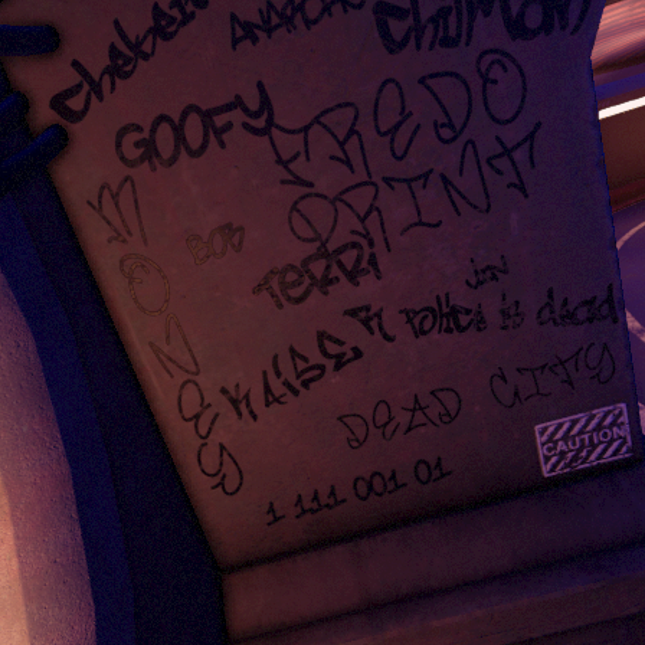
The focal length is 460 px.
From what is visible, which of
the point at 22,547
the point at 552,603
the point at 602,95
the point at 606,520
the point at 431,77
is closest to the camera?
the point at 22,547

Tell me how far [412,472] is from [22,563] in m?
3.37

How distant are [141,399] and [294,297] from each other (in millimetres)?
1754

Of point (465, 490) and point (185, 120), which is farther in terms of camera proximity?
point (465, 490)

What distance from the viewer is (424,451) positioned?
4614 mm

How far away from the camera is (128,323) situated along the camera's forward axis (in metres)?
4.26

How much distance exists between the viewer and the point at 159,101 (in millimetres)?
3804

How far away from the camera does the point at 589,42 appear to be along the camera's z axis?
147 inches

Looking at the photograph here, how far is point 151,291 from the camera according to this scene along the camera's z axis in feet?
13.8

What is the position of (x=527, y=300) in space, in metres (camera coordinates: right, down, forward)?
(1.88, -0.20, 4.25)

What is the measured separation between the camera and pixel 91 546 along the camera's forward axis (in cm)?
273

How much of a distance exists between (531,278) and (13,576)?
4.35 m

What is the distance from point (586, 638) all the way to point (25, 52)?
711 cm

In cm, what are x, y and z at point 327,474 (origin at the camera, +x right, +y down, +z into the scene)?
(5, 155, 467)

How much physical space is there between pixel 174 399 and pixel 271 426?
974mm

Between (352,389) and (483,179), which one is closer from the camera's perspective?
(483,179)

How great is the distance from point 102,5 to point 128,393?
3185 mm

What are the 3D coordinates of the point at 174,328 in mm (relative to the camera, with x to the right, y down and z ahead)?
(-1376, 63, 4280)

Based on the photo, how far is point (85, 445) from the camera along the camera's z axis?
2956mm

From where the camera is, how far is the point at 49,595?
8.27 feet

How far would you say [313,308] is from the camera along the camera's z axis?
167 inches

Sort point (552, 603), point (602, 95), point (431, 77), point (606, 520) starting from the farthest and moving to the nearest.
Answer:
point (602, 95), point (606, 520), point (552, 603), point (431, 77)

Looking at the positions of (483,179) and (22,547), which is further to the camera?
(483,179)
